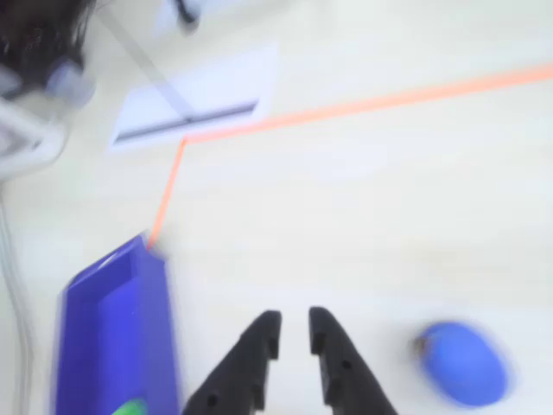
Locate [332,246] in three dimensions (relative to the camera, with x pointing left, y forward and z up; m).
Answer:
(-0.080, 0.301, -0.020)

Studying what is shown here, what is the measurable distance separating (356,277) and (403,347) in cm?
6.8

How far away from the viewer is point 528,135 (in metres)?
0.26

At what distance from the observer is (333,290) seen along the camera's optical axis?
0.28 m

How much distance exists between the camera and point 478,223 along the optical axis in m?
0.25

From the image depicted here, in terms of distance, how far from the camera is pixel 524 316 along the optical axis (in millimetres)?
207

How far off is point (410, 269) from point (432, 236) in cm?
3.6

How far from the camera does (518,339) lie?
0.20m

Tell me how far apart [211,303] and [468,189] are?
273 mm

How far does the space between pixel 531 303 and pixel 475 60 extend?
252mm

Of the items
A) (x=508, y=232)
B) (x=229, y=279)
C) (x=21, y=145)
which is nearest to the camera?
(x=508, y=232)

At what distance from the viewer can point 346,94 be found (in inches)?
14.49

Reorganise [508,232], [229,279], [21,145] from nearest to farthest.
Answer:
[508,232], [229,279], [21,145]

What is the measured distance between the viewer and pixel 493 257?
0.23 m

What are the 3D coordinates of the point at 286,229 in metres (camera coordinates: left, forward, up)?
(-0.038, 0.336, -0.003)

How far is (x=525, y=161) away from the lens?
0.26 m

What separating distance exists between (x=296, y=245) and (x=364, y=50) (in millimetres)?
271

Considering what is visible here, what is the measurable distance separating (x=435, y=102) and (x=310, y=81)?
15.7cm

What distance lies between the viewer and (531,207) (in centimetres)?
23.9

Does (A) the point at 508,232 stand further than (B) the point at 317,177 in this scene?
No

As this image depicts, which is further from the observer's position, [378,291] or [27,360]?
[27,360]

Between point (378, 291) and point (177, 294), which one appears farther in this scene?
point (177, 294)

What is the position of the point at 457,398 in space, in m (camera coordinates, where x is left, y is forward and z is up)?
(-0.130, 0.189, -0.108)
